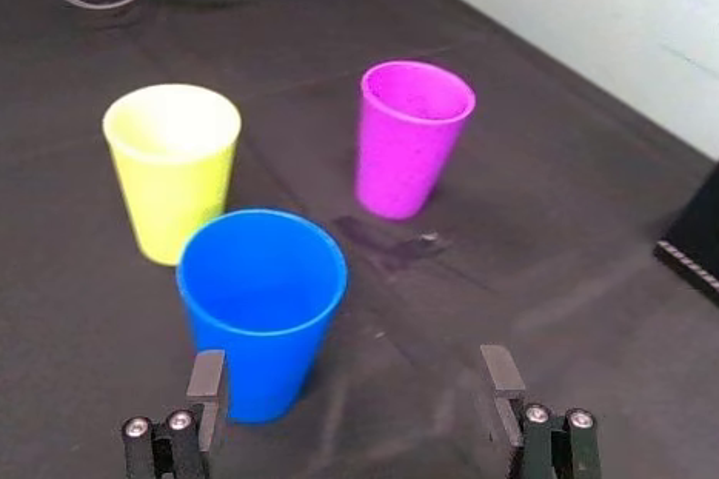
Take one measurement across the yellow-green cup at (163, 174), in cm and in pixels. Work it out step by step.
Physical span ≈ 5.8 cm
Edge pixels: (120, 187), (232, 154)
Span in the image = √((232 - 120)² + (187 - 154)²) = 117 px
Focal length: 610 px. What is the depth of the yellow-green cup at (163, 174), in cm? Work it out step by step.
Depth = focal length · physical span / span in the image = 610 · 5.8 / 117 = 30.2 cm
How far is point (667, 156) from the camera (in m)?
0.477
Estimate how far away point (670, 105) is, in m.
0.757
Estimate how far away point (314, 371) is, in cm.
29.7
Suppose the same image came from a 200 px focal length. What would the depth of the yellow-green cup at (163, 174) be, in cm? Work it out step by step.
Depth = focal length · physical span / span in the image = 200 · 5.8 / 117 = 9.9 cm
